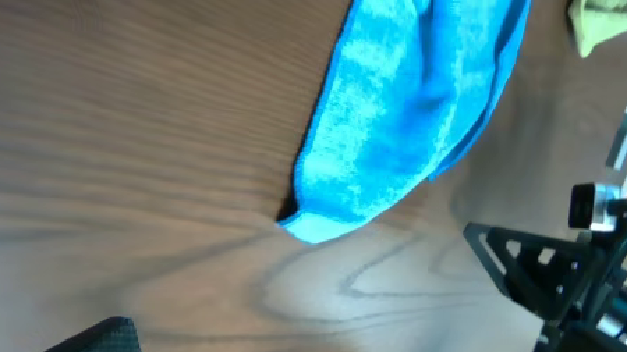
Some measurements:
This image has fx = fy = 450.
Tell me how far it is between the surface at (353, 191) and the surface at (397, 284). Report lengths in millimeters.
Close to 157 millimeters.
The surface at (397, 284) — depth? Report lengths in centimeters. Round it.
43 centimeters or so.
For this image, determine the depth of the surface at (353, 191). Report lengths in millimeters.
Roughly 317 millimeters.
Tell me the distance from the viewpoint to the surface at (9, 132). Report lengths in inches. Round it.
Estimated at 7 inches.
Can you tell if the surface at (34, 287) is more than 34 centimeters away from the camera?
No.
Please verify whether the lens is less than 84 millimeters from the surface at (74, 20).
No.
